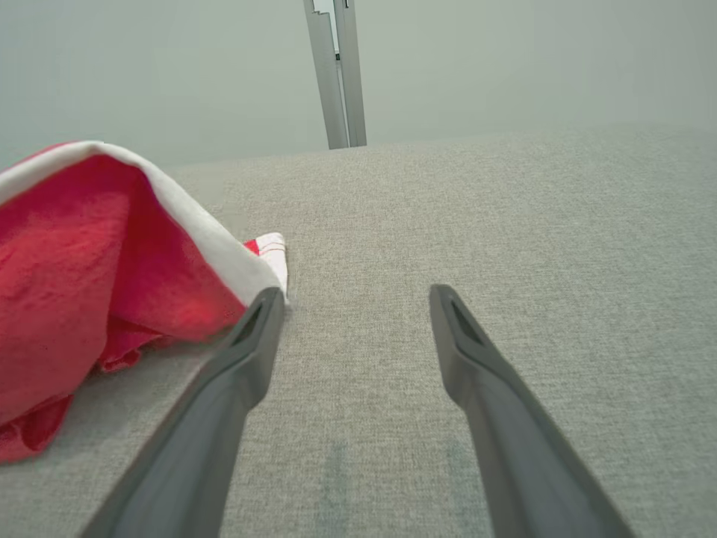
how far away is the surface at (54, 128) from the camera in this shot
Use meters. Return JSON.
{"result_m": 0.691}
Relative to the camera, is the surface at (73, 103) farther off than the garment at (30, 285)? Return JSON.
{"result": true}
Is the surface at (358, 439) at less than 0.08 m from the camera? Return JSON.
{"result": false}
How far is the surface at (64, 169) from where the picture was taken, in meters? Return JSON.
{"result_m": 0.140}
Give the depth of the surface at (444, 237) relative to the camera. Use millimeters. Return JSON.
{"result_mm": 246}
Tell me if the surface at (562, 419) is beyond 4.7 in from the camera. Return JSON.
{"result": true}
